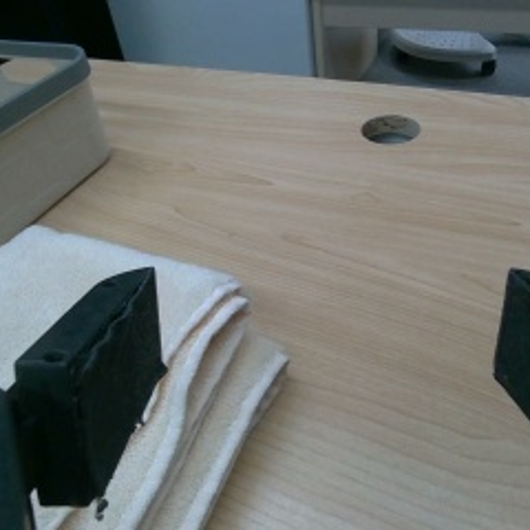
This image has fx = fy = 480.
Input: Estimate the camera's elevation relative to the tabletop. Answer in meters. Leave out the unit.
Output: 0.21
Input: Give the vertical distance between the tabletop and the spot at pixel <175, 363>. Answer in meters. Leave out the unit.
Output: 0.05
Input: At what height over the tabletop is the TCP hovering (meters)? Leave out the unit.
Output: 0.12
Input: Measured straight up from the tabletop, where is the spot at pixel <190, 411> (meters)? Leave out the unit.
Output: 0.04
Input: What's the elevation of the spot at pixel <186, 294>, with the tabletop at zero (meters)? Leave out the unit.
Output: 0.06
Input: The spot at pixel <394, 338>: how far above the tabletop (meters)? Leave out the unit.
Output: 0.00
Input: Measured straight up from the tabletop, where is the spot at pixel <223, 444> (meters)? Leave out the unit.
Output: 0.02
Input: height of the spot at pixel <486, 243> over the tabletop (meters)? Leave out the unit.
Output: 0.00
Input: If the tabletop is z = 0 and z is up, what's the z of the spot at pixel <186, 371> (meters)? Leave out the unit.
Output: 0.05
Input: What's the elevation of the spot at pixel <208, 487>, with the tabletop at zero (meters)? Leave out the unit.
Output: 0.02
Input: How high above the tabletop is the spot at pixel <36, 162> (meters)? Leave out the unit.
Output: 0.04
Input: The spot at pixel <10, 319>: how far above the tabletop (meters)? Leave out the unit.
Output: 0.05
